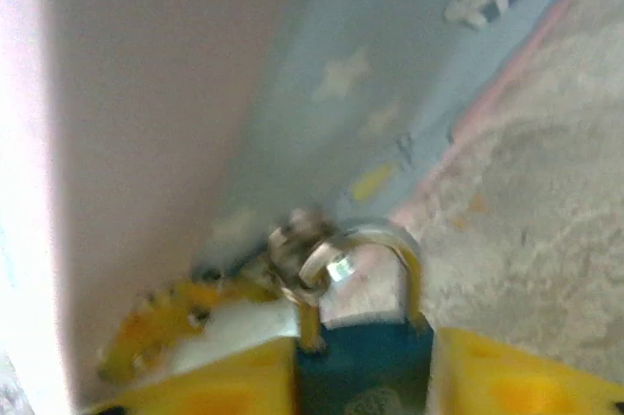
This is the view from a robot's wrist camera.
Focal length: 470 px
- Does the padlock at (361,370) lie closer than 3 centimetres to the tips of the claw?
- yes
